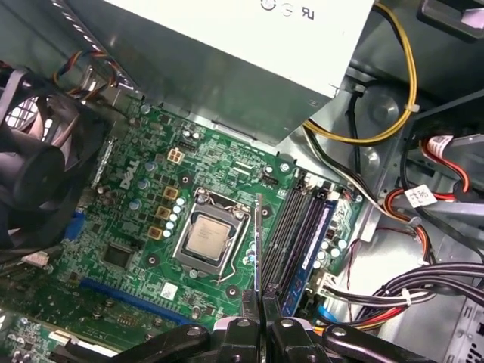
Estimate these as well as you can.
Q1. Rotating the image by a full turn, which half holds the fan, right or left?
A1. left

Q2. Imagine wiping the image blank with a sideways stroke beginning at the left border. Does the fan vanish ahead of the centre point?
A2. yes

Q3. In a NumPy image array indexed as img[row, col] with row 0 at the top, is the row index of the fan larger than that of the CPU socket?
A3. no

